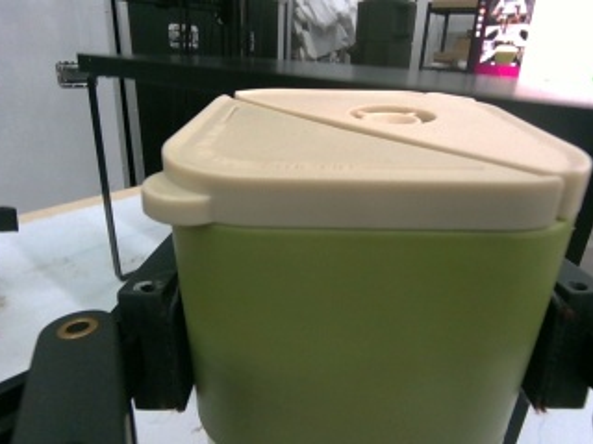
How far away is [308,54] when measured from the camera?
2621mm

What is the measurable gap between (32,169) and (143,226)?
4.925 feet

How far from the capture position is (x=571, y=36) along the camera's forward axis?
117.8 cm

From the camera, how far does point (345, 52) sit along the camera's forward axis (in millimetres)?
2634

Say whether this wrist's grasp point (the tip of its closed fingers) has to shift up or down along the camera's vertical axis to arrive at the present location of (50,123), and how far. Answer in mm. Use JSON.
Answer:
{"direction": "up", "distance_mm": 424}

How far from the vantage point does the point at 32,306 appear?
37.4 cm

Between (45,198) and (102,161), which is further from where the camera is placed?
(45,198)

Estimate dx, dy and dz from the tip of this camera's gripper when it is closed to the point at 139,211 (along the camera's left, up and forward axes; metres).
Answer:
(0.238, 0.021, 0.476)

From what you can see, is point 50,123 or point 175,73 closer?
point 175,73

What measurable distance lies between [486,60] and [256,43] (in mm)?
1401

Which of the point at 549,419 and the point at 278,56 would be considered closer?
the point at 549,419

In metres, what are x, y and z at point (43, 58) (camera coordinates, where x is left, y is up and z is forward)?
(1.012, 0.658, 1.625)

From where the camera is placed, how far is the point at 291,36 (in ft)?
8.41

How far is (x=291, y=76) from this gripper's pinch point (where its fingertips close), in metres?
0.12

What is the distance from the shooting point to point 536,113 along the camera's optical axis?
0.14 metres

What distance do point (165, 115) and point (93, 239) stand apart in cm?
166.2

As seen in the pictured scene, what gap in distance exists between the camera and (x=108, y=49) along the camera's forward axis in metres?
1.78

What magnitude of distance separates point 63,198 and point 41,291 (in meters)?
1.67

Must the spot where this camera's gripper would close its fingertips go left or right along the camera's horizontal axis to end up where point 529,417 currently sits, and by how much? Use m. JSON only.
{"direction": "right", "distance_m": 0.151}

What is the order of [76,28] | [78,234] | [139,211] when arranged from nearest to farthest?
[78,234], [139,211], [76,28]

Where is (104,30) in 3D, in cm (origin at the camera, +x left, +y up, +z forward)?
(83.2, 83.4, 175.7)

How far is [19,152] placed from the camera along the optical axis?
166.3cm

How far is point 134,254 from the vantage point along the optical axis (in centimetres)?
47.2

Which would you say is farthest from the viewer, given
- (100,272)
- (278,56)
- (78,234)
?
(278,56)

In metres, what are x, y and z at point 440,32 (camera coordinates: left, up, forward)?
(-1.056, 1.399, 2.917)

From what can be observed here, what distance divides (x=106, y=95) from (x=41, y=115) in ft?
0.91

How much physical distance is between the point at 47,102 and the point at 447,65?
2450 mm
